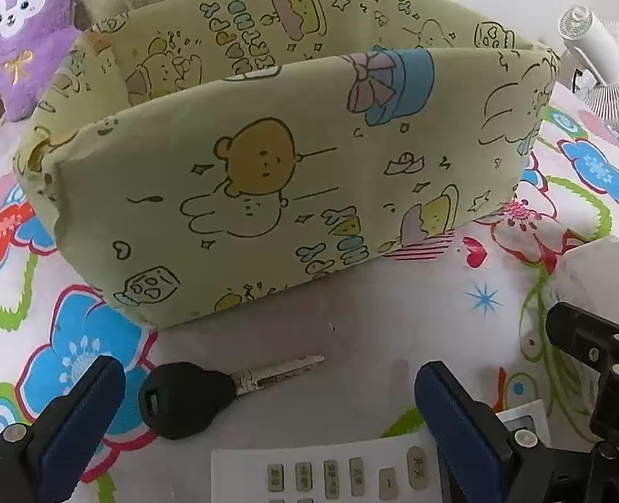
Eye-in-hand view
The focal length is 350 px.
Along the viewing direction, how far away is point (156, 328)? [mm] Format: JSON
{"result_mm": 136}
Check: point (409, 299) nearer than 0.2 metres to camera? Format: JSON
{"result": true}
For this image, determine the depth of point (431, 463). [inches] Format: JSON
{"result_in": 4}
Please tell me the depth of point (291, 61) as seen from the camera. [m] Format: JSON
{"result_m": 0.21}
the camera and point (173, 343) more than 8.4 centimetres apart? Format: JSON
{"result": true}
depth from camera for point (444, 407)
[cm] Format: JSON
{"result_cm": 9}
